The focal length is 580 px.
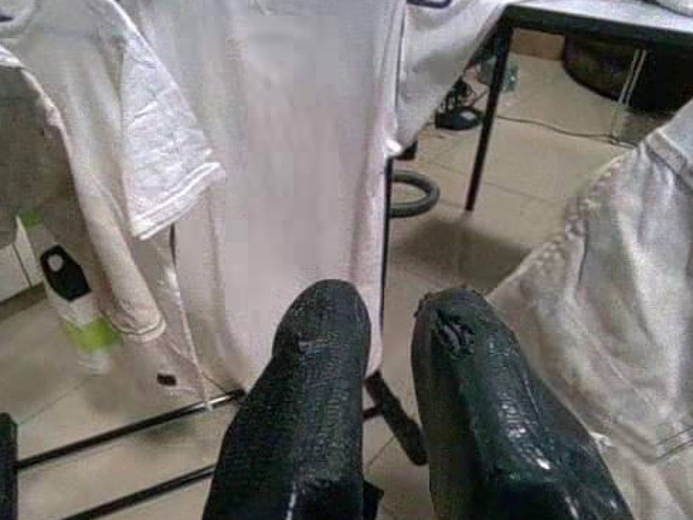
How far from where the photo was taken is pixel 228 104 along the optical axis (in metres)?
0.733

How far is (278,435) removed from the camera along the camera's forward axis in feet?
0.211

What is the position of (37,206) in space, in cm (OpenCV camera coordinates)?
(-33.6, -5.8, 63.0)

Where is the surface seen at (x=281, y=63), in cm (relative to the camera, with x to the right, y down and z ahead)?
(-7.5, -22.8, 67.4)

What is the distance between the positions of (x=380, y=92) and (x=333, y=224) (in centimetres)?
18.0

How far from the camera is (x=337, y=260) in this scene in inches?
30.27

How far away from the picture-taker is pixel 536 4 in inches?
28.69

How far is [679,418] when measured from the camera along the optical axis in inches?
13.49

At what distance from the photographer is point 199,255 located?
89.7cm

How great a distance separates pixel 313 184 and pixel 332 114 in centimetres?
10.0

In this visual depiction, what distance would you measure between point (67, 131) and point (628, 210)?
0.462 meters

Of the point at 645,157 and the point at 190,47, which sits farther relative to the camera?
the point at 190,47

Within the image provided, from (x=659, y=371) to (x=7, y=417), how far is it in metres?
1.093

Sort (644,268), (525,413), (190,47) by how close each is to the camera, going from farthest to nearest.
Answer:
(190,47) → (644,268) → (525,413)

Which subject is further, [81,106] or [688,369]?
[81,106]

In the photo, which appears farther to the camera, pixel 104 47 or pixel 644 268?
pixel 104 47

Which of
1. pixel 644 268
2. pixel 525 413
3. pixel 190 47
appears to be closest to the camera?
pixel 525 413

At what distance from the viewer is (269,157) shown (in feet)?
2.472

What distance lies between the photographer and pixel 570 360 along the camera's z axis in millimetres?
362

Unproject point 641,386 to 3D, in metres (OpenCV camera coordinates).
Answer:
(0.177, 0.076, 0.347)

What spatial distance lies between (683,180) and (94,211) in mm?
474

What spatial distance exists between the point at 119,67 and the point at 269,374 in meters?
0.514

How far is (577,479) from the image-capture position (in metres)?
0.061
